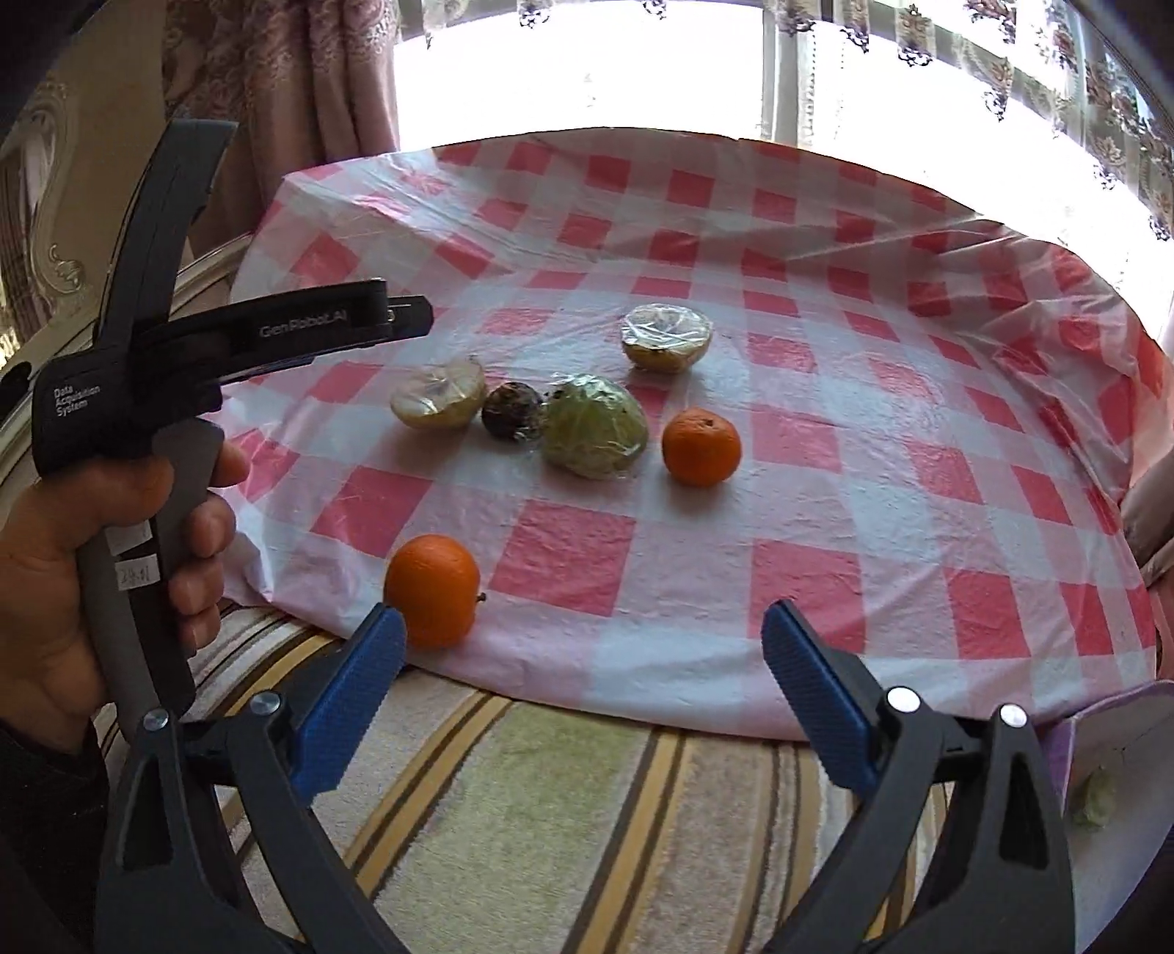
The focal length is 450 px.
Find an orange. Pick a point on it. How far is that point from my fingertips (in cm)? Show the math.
Where the fingertips would meet: at (589, 607), depth ≈ 12.9 cm
Orange: at (698, 442), depth ≈ 21.2 cm
Forward = object depth − fingertip depth = 21.2 − 12.9 = 8.3 cm
Right of the fingertips ≈ 5.3 cm
Down from the fingertips ≈ -5.6 cm
Straight-line distance = √(forward² + right² + down²) = √(8.3² + 5.3² + (-5.6)²) = 11.3 cm
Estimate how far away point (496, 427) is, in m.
0.256
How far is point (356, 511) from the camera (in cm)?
22.7
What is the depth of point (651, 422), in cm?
26.9
